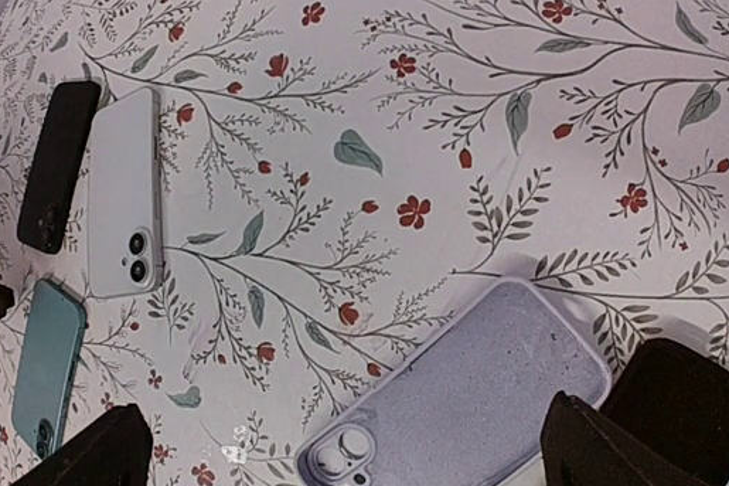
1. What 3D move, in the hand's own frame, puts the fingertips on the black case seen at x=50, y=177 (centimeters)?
left by 24.0 centimeters, down by 5.6 centimeters and forward by 26.4 centimeters
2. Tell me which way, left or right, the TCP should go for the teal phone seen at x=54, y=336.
left
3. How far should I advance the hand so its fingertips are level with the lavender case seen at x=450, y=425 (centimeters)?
7.5 centimeters
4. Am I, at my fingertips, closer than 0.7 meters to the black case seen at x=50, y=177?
yes
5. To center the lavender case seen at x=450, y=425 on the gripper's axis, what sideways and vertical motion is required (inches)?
right by 2.1 inches and down by 3.9 inches
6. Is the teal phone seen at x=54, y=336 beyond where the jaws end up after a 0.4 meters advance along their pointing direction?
no
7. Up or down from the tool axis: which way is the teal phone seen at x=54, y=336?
down
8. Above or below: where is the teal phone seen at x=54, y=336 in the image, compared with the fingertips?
above
